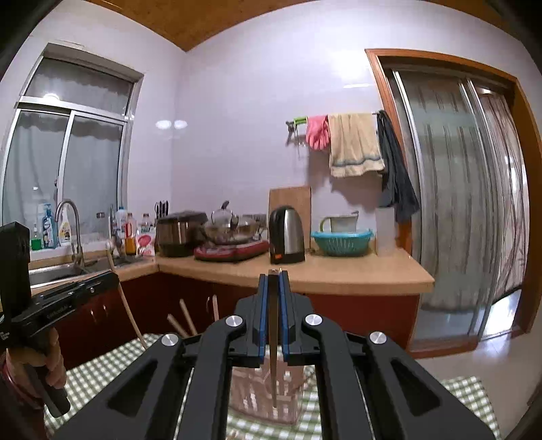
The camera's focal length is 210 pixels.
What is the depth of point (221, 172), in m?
1.407
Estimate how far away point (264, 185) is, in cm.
127.6
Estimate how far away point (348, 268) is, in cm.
69.7
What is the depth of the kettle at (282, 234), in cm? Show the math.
Real span: about 13.8 cm
Opposite edges: (269, 235), (302, 233)
Span in the image = sqrt((302 - 269)^2 + (235 - 233)^2) = 33 px
Depth = focal length * real span / span in the image = 210 * 13.8 / 33 = 87.8 cm
